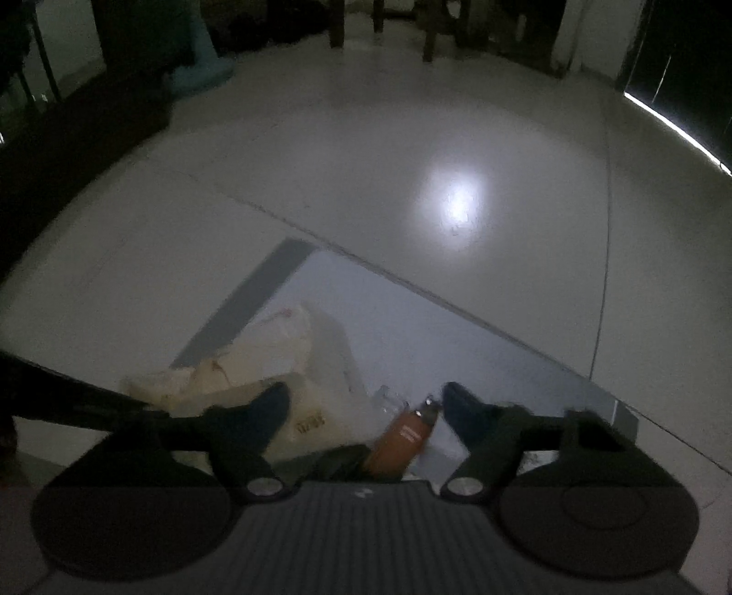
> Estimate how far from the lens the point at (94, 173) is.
0.467 metres
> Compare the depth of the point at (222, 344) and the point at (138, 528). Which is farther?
the point at (222, 344)
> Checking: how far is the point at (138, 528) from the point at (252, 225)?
0.400 metres
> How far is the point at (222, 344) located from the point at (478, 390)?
0.242 metres
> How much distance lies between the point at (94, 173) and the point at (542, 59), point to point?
1.511 metres
